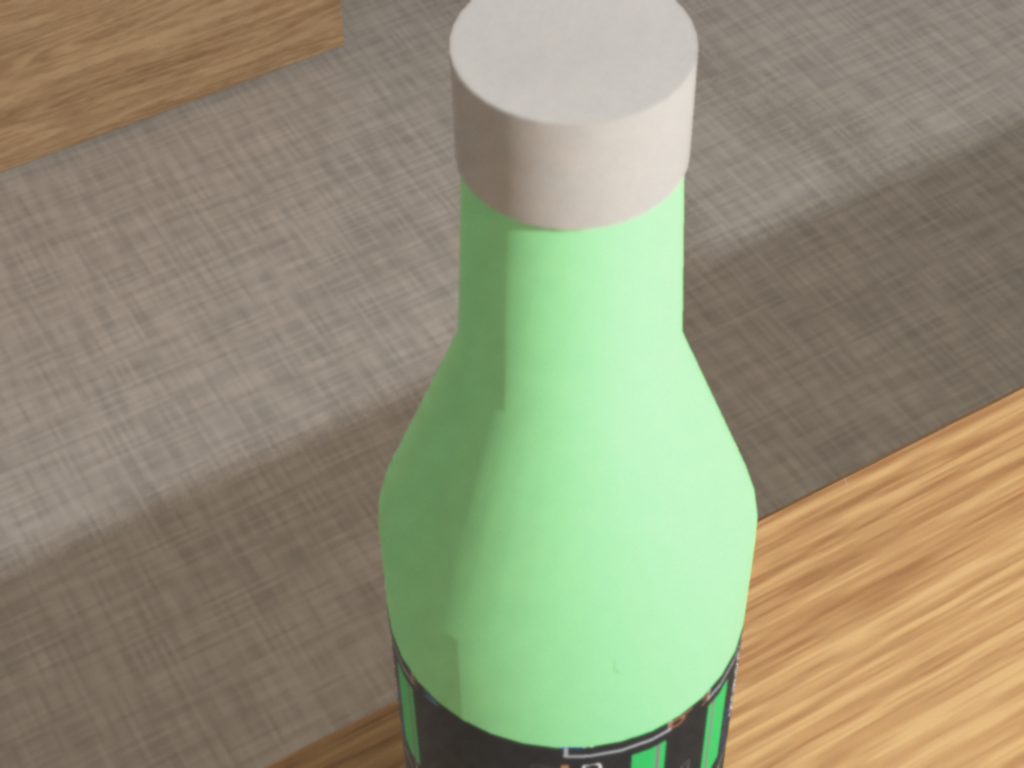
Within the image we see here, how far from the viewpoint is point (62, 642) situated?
3.836 ft

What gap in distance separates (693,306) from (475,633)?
42.72 inches

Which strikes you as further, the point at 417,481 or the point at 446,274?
the point at 446,274

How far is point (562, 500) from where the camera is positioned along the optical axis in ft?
0.86

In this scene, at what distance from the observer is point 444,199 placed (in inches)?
56.17

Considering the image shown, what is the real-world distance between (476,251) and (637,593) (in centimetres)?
6.1

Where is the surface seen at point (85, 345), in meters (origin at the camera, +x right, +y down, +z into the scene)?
(-0.305, -0.028, 1.333)

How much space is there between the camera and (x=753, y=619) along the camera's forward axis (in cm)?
44.6

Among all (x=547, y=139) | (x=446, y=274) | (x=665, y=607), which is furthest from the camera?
(x=446, y=274)

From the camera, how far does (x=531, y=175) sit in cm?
22.3

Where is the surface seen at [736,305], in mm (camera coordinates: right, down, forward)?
(162, -57, 1350)

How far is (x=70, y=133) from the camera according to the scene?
1.46 meters

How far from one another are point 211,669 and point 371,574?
11.9 cm

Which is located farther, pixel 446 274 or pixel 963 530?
pixel 446 274

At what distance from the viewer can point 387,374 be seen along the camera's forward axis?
131.1 centimetres

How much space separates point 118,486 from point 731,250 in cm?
47.8

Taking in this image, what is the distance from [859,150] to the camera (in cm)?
145.6

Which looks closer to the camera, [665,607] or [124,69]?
[665,607]

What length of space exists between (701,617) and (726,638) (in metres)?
0.02

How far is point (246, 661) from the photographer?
45.60 inches

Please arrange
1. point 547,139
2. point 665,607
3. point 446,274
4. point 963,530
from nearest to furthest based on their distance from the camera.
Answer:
point 547,139 → point 665,607 → point 963,530 → point 446,274

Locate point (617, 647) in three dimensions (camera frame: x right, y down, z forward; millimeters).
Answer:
(16, 39, 275)

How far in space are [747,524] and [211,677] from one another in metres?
0.91
